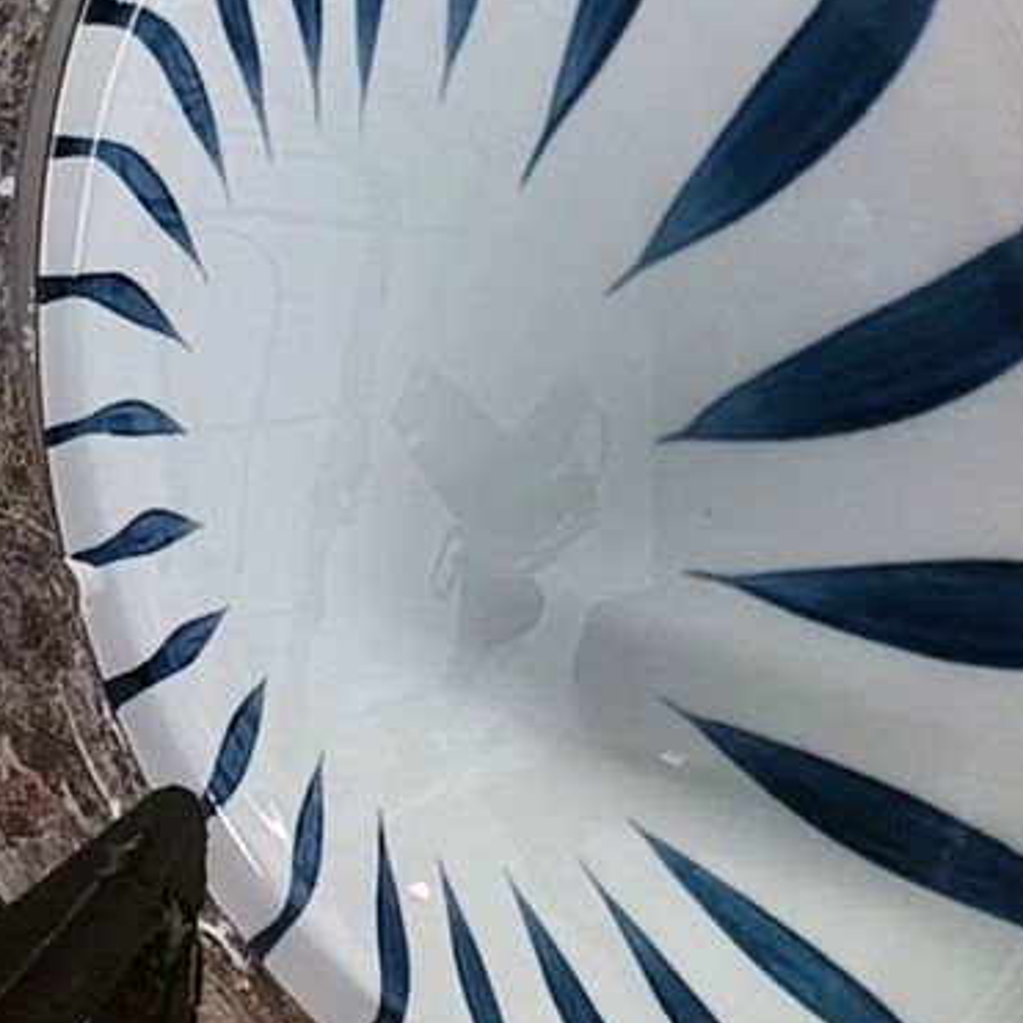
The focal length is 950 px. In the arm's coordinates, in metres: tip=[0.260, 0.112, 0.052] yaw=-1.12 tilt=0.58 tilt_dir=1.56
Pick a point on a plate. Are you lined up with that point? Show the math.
Plate: at (641, 390)
Where the gripper would land: (701, 718)
Gap right in the image ≈ -0.010 m
Gap up in the image ≈ 0.044 m
Image right, in the arm's axes = (cos(yaw), sin(yaw)) = (cos(-1.12), sin(-1.12)) = (0.436, -0.900)
Image up, in the arm's axes = (-sin(yaw), cos(yaw)) = (0.900, 0.436)
Move = gap right × image right + gap up × image up = -0.010 × (0.436, -0.900) + 0.044 × (0.900, 0.436) = (0.035, 0.028) m
Target = tip + move = (0.260, 0.112) + (0.035, 0.028) = (0.295, 0.140) m
Length of the move = √(0.035² + 0.028²) = 0.045 m
Lined up (within 0.02 m)? 0.045 ≥ 0.02, so no
